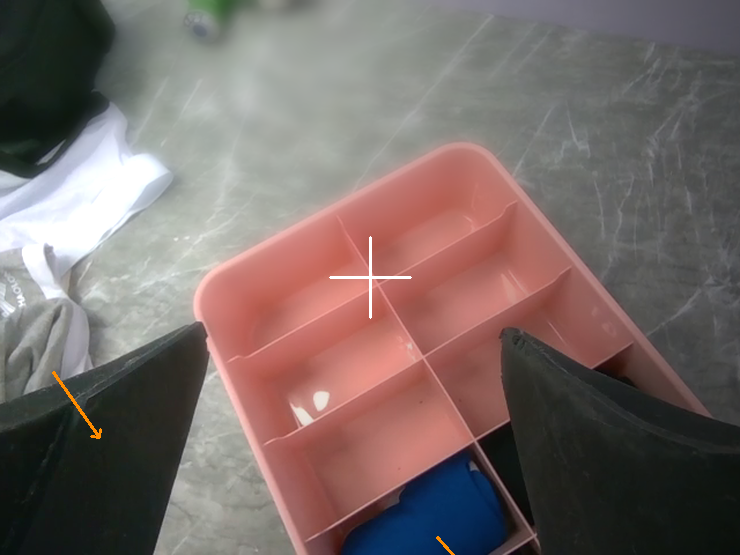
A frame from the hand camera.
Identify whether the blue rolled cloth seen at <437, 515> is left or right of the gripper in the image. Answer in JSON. {"answer": "right"}
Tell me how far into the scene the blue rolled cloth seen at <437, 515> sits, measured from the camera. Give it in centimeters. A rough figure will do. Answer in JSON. {"answer_cm": 29}
